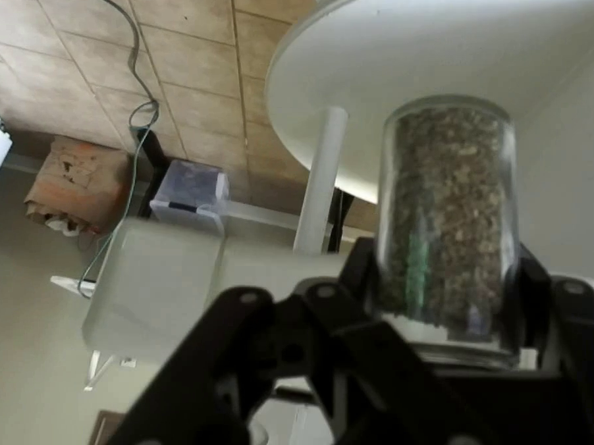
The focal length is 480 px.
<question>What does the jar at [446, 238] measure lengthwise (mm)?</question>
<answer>approx. 80 mm</answer>
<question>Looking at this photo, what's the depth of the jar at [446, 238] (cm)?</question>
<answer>approx. 13.4 cm</answer>
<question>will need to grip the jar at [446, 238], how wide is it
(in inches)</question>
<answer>approx. 1.6 in</answer>
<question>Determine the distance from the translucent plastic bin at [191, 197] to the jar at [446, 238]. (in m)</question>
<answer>approx. 2.430 m</answer>
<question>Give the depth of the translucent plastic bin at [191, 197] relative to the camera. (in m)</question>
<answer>approx. 2.429 m</answer>
